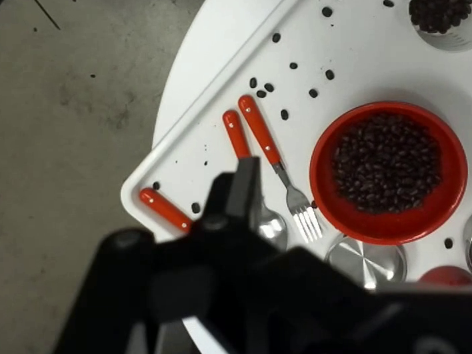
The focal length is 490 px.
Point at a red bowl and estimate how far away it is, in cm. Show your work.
Position in the image: (399, 228)
Endpoints: (310, 173), (467, 173)
Size in the image = 467 − 310 = 157 px
Physical size ≈ 16.7 cm
Depth = focal length × physical size ÷ size in the image = 490 × 16.7 ÷ 157 = 52.1 cm
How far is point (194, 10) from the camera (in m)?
1.32
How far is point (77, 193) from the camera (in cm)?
153.4
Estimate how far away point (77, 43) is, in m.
1.38
